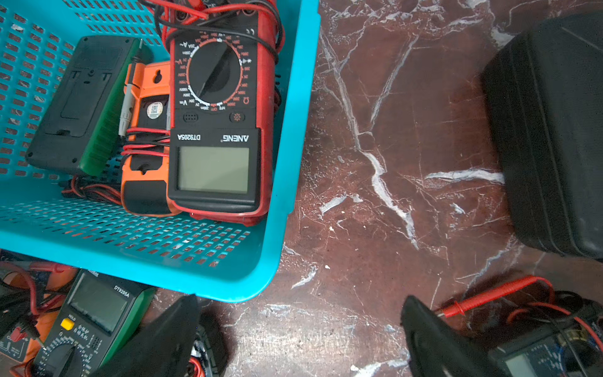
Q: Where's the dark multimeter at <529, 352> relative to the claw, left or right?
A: right
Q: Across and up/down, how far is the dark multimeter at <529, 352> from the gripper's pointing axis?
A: right 19.3 centimetres, down 10.6 centimetres
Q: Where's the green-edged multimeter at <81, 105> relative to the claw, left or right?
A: left
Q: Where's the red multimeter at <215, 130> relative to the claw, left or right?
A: left
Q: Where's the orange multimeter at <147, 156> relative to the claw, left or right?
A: left
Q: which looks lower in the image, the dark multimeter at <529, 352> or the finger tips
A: the dark multimeter at <529, 352>
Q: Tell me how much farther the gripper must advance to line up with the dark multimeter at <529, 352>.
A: 3.8 centimetres
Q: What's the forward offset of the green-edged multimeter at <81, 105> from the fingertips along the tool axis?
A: 19.1 centimetres
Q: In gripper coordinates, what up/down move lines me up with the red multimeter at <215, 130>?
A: up 4.9 centimetres
